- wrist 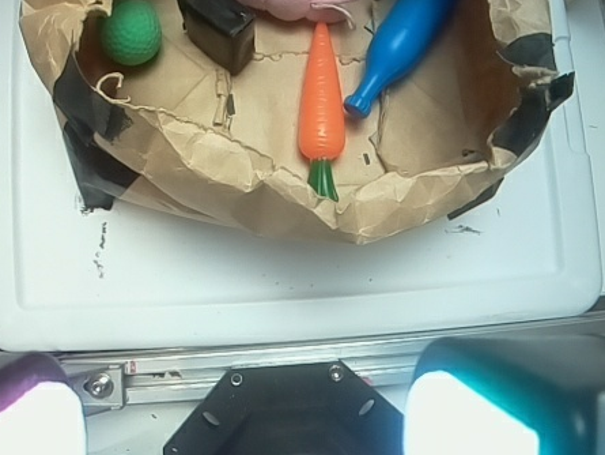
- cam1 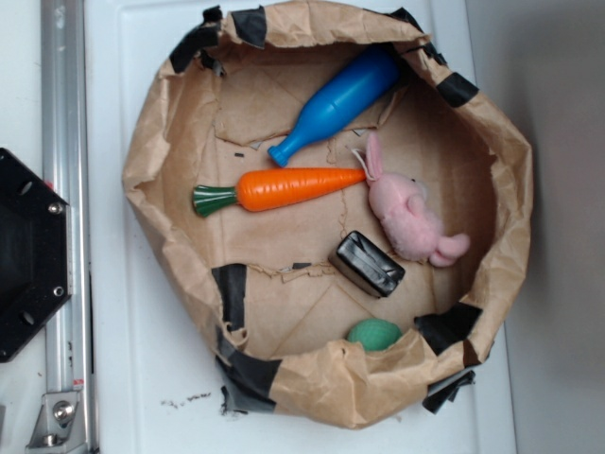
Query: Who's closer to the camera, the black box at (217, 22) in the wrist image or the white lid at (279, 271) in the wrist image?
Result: The black box
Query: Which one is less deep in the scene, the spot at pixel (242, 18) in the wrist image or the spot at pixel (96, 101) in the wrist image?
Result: The spot at pixel (96, 101) in the wrist image
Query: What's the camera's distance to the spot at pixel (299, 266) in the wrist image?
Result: Roughly 29.1 cm
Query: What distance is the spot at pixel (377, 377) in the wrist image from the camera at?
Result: Roughly 29.4 cm
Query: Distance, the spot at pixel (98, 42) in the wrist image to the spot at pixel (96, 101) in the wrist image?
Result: Roughly 12.0 cm
